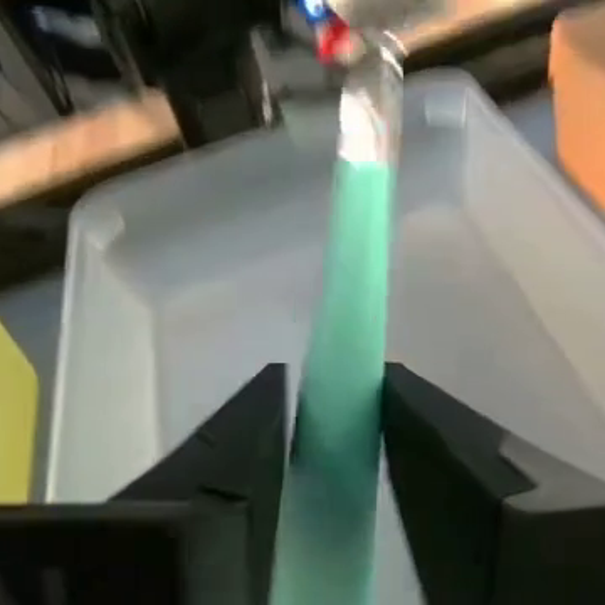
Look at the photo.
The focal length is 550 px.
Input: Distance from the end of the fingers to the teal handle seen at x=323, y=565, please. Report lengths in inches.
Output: Roughly 1.3 in.
